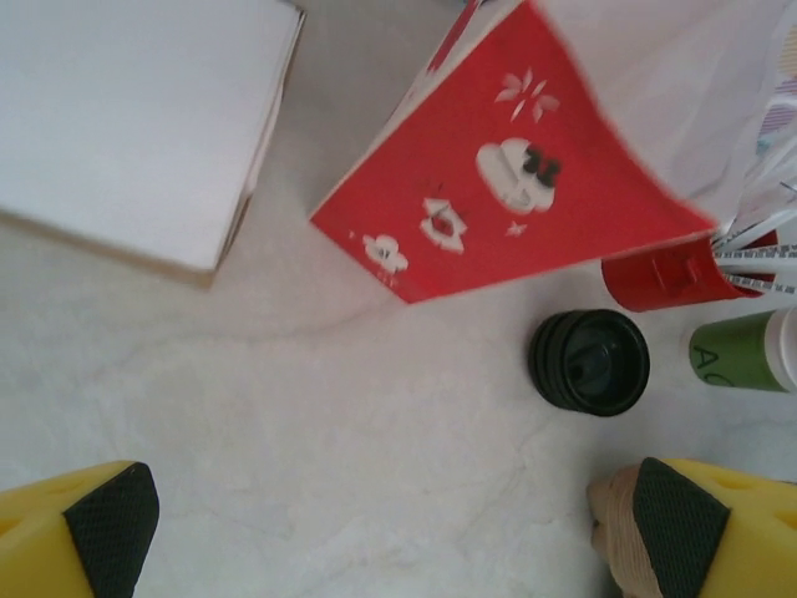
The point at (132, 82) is 57 mm above the tabletop.
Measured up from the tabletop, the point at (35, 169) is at 57 mm.
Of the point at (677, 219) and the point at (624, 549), the point at (677, 219) is higher.
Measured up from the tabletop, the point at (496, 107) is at 219 mm.
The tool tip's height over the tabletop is 276 mm.
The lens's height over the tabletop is 366 mm.
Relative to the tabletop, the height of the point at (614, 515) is 53 mm.
